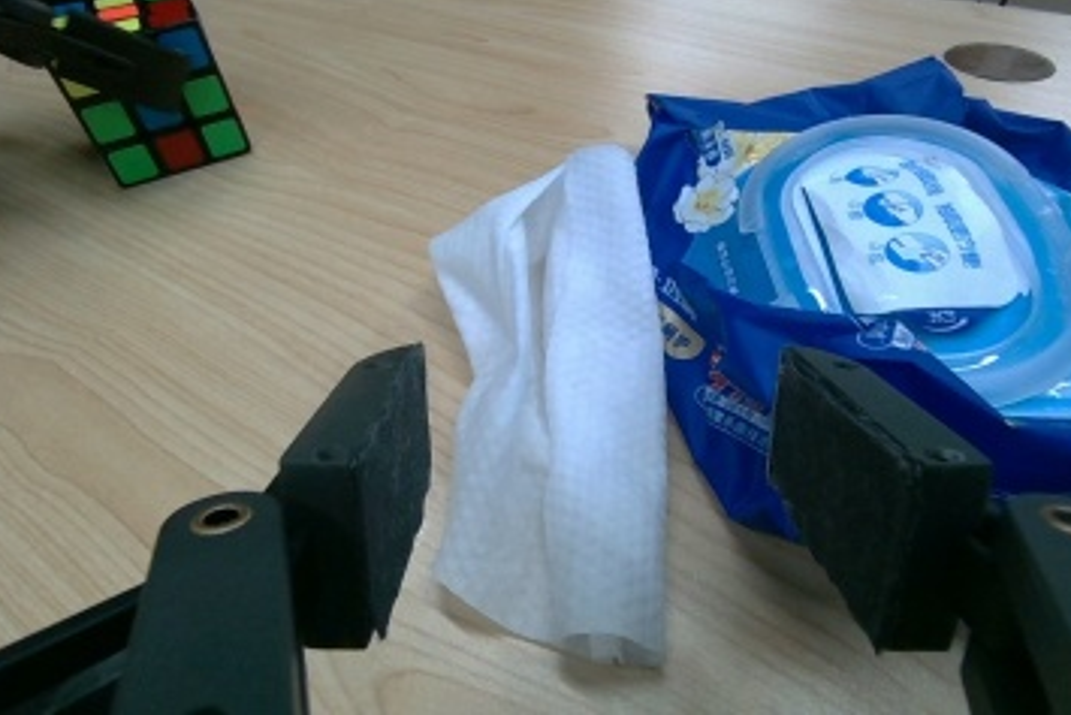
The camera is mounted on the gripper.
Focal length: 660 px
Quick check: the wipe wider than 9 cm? No
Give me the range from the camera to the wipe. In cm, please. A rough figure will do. 16
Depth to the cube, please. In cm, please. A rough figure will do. 27
